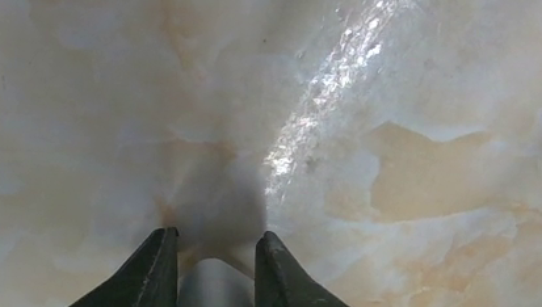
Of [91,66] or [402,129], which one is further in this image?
[402,129]

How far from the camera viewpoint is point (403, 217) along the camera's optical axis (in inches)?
6.21

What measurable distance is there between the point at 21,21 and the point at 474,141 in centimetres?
11.2

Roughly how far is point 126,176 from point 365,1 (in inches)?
2.69

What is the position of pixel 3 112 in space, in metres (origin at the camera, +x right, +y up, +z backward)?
(-0.061, 0.009, -0.123)

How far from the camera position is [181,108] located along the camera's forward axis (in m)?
0.131

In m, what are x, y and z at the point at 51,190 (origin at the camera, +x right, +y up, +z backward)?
(-0.054, -0.009, -0.135)

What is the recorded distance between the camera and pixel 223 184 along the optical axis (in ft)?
0.468

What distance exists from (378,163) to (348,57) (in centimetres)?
3.1

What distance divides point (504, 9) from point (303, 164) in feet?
0.187

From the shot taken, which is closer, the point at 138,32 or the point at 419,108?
the point at 138,32

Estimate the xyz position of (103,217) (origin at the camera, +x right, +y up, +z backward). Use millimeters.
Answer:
(-43, -16, -141)

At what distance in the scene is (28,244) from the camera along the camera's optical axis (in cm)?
14.1

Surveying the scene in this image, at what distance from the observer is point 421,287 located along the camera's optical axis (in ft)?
0.567

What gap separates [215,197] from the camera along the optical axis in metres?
0.144

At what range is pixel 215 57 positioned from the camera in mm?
126

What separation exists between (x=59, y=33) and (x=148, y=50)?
0.063 ft

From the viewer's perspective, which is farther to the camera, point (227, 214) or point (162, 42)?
point (227, 214)

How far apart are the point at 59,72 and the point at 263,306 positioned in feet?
0.222

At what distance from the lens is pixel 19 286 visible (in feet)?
0.484

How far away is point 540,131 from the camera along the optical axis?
151 millimetres
